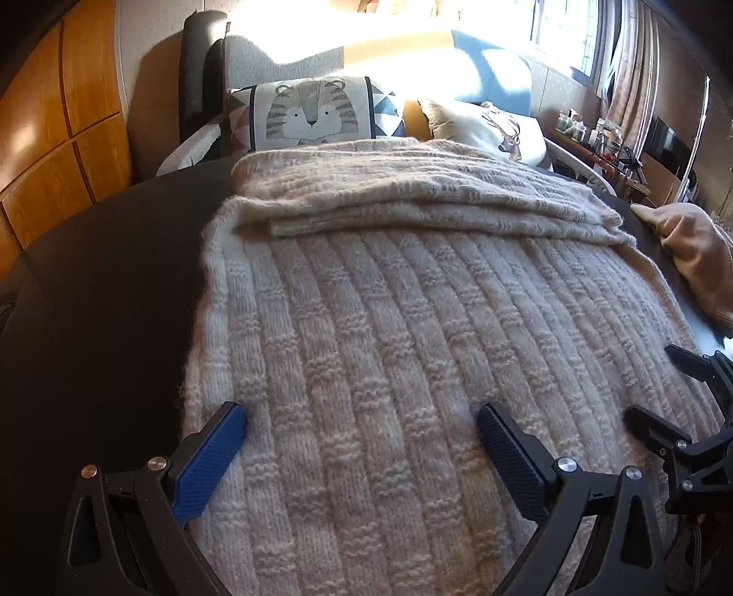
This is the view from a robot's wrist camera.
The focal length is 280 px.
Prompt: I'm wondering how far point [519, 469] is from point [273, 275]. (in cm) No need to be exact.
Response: 15 centimetres

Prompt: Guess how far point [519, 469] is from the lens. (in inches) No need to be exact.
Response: 3 inches

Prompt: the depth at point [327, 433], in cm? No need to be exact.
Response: 10 centimetres

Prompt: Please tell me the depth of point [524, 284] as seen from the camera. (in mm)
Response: 160 millimetres

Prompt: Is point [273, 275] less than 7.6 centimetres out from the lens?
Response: no

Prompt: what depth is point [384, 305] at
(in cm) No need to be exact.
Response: 14 centimetres

